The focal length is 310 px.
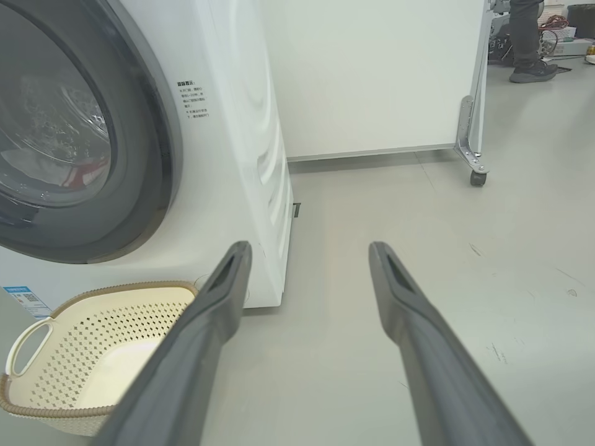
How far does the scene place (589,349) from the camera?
46.5 cm

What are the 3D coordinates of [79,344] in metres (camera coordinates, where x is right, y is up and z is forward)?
(-0.387, -0.215, 0.529)

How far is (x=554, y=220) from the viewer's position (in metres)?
0.713

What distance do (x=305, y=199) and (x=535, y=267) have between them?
0.586 m

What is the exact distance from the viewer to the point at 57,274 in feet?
1.797

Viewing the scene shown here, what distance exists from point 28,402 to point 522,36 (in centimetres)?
224.6

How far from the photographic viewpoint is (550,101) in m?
1.294

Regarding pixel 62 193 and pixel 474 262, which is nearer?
pixel 62 193

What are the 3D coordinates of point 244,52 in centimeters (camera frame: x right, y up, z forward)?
(-8.2, 26.2, 46.3)

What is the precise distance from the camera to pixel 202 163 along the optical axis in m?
0.404

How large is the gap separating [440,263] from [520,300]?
15.5cm

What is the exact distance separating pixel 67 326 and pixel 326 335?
17.70 inches

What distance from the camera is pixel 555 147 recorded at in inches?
38.42

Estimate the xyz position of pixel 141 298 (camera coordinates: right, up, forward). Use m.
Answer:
(-0.278, -0.134, 0.536)

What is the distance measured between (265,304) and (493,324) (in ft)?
1.332

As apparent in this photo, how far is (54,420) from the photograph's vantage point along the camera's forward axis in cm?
36.2

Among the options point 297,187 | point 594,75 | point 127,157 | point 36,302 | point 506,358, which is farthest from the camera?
point 594,75

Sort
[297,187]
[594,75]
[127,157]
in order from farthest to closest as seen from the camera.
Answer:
1. [594,75]
2. [297,187]
3. [127,157]

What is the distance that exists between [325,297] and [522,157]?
822 mm

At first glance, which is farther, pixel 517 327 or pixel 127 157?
pixel 517 327

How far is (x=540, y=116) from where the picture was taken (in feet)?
3.869

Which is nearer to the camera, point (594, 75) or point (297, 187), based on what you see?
point (297, 187)

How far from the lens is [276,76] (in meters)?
0.855
